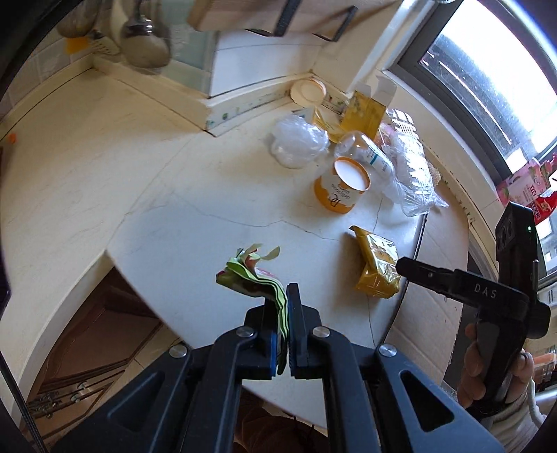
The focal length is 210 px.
At what distance from the camera does the spot at x=409, y=297 appear, in centimeters? Roughly is fine. Leave out the unit.
22
depth from camera for the spot at x=386, y=218
[centimeters] Roughly is fine. Leave out the unit.
27
How far from the camera would you say the spot at x=401, y=261 is, in centimeters? Roughly is fine. Leave out the unit.
17
